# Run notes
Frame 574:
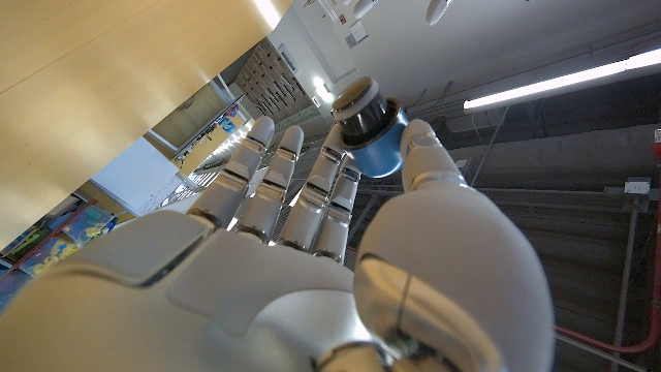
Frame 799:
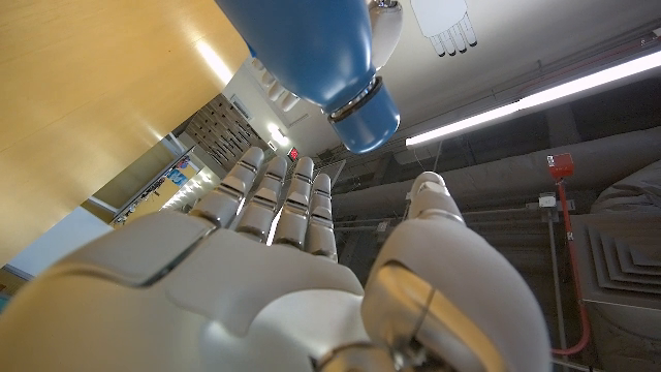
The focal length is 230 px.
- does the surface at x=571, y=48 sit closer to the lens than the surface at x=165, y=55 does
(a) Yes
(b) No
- (b)
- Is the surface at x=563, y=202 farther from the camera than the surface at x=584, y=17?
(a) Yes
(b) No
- (b)
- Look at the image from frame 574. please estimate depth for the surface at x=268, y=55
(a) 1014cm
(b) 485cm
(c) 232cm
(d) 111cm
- (b)
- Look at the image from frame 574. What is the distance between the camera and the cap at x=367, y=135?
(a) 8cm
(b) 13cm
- (b)
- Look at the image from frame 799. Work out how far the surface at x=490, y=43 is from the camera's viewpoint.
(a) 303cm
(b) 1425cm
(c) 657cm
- (a)
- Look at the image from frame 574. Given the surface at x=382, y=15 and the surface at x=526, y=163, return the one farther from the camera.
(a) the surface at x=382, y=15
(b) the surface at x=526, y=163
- (a)
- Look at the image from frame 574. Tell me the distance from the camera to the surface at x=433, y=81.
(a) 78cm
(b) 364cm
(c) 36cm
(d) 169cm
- (b)
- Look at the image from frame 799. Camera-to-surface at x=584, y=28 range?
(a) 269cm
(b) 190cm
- (a)
